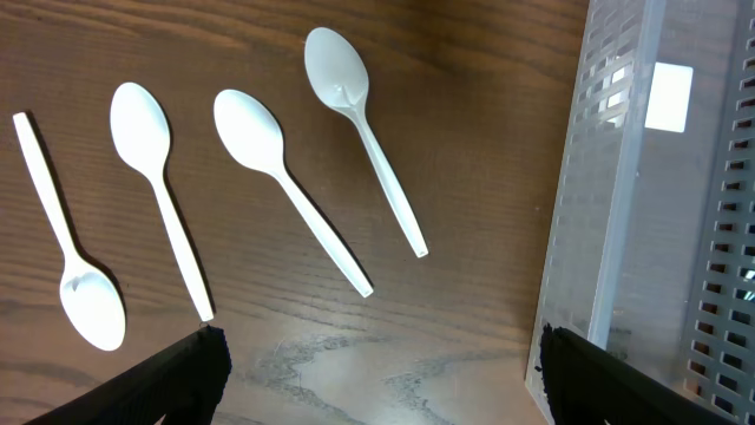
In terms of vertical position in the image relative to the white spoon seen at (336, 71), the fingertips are further down.
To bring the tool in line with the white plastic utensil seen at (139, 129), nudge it left.
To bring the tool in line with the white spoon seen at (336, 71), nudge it left.
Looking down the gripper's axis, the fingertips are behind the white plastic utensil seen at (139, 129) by 182 mm.
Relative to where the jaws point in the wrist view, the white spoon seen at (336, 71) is 45 mm up.
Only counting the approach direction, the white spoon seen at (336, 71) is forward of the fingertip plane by 200 mm.
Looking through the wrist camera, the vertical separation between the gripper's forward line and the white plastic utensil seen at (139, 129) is 11 mm up.
